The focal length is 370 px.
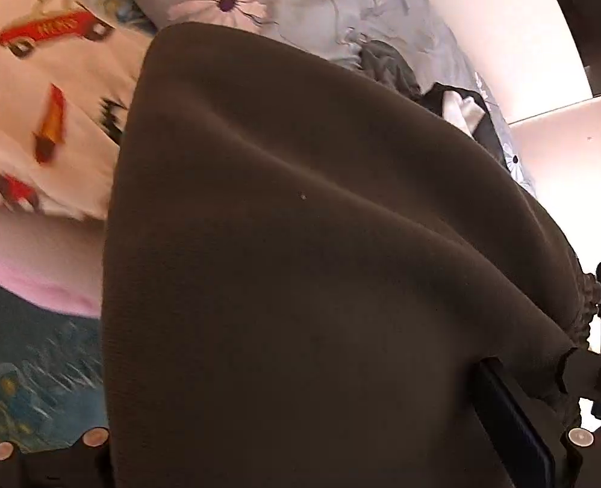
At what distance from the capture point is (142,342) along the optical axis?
7.1 centimetres

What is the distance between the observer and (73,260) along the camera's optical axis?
0.716 feet

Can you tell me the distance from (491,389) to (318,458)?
5.2 centimetres

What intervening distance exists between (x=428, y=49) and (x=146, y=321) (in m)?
0.999

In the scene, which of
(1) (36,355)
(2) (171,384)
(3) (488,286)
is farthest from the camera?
(1) (36,355)

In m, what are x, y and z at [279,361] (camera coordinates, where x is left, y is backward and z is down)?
(0.005, -0.081, 0.026)

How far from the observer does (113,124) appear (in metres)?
0.225

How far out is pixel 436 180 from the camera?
11.2 cm

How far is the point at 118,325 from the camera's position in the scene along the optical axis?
0.235ft

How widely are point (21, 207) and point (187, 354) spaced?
193 mm

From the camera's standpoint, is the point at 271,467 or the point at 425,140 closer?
the point at 271,467

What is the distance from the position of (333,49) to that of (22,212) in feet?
1.626

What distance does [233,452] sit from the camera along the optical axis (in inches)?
2.82

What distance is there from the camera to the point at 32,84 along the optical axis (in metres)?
0.177

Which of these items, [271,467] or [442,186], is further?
[442,186]

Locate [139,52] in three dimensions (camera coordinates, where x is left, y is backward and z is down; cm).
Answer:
(13.0, -24.6, -15.1)

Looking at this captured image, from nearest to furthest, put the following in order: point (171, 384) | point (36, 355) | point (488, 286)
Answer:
1. point (171, 384)
2. point (488, 286)
3. point (36, 355)

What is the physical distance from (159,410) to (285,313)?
0.036 meters

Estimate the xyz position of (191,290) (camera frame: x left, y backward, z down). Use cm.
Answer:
(2.3, -7.7, 1.0)

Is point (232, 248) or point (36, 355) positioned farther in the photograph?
point (36, 355)

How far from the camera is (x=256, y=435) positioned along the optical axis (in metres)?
0.075

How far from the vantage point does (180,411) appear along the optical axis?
0.228 feet
